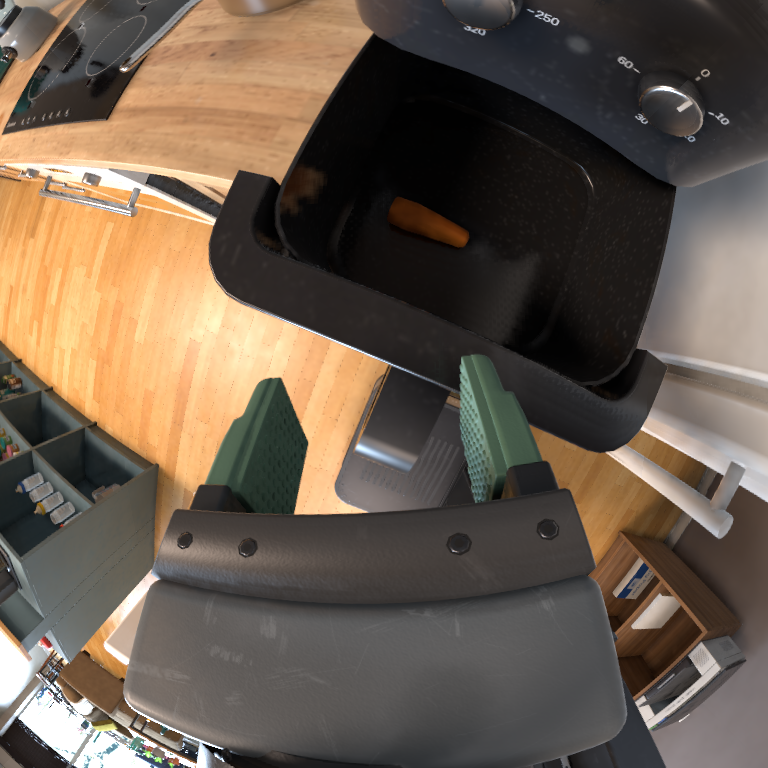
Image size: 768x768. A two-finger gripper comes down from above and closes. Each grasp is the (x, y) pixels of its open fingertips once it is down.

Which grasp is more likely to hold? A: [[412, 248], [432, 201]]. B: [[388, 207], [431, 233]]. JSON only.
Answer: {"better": "A", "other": "finger_hits_object"}

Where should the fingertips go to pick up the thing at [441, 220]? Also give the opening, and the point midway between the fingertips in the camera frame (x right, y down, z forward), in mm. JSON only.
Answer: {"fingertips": [[420, 249], [437, 203]], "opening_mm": 45, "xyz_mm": [38, -135, 264]}

